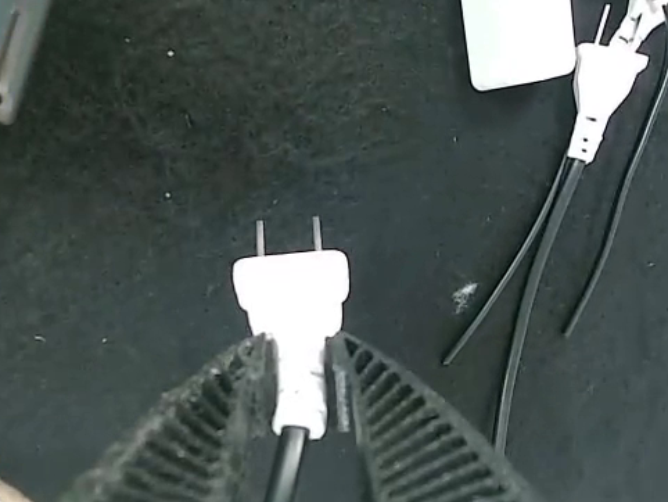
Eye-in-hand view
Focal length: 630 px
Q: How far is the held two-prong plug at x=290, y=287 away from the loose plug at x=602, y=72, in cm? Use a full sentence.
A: Taking depth into account, the held two-prong plug at x=290, y=287 and the loose plug at x=602, y=72 are 14.9 cm apart.
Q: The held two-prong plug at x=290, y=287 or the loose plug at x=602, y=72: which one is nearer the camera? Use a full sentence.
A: Between the held two-prong plug at x=290, y=287 and the loose plug at x=602, y=72, the lens is nearest to the held two-prong plug.
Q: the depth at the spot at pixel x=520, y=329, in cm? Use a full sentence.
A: Along the camera's viewing axis, the spot at pixel x=520, y=329 is 24.1 cm out.
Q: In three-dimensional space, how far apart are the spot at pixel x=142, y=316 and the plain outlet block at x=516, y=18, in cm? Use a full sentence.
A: A string stretched from the spot at pixel x=142, y=316 to the plain outlet block at x=516, y=18 would measure 14.7 cm.
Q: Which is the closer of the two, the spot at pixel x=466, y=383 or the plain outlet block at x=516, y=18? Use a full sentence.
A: In this photo, of the spot at pixel x=466, y=383 and the plain outlet block at x=516, y=18, the one closer to the camera is the plain outlet block at x=516, y=18.
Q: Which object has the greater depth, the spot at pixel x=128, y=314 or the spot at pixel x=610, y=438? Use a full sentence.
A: In terms of distance to the camera, between the spot at pixel x=128, y=314 and the spot at pixel x=610, y=438 the larger belongs to the spot at pixel x=610, y=438.
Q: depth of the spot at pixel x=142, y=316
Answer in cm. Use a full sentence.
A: The camera is separated from the spot at pixel x=142, y=316 by 19.3 cm.
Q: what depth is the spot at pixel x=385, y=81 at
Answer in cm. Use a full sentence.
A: The scene depth at the spot at pixel x=385, y=81 is 20.5 cm.
